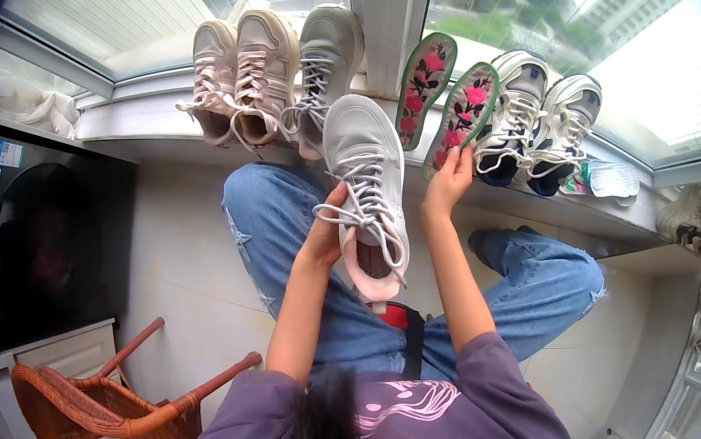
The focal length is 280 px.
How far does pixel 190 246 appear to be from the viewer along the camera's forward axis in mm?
906

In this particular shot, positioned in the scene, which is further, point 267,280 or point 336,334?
point 336,334

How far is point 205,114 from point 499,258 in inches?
25.64

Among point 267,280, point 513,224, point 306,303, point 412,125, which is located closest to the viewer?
point 306,303

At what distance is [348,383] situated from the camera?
28.5 centimetres

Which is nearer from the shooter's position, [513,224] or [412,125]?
[412,125]

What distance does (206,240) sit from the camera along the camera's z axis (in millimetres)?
910

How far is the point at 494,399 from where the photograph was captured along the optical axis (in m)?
0.212

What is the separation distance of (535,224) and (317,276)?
0.755 m

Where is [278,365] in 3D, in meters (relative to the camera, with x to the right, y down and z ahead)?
(-0.100, 0.197, 0.335)

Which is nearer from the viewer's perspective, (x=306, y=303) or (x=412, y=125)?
(x=306, y=303)

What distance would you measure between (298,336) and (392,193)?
0.221 metres

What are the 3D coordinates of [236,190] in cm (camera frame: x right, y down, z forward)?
(-16.0, -4.2, 36.9)

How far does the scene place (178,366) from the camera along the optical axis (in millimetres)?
835

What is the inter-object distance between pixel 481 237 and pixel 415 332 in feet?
1.090

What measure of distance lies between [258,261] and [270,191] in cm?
10.1

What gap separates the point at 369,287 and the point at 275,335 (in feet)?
0.522

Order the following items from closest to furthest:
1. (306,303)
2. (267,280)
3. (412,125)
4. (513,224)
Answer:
(306,303), (267,280), (412,125), (513,224)

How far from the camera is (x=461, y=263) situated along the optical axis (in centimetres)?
35.8

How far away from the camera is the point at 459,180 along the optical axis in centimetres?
36.7

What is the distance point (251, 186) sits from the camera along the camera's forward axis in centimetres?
37.4

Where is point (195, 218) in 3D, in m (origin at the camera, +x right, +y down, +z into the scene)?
(-0.576, -0.010, 0.918)

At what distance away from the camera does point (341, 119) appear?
302 millimetres
